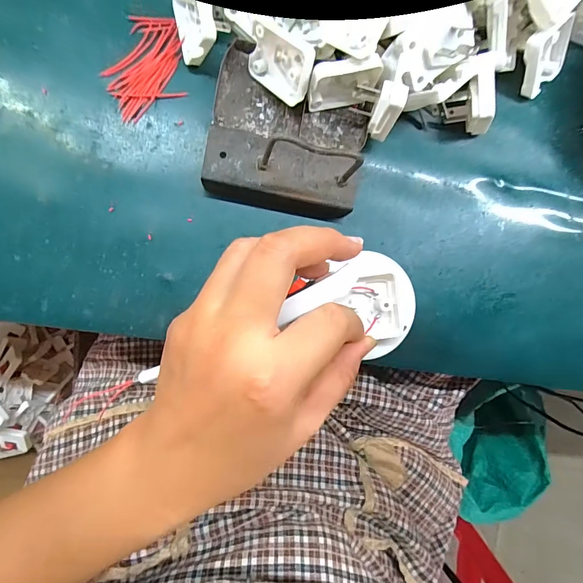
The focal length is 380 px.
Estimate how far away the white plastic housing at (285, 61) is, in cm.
25.5
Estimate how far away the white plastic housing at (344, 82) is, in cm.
26.3
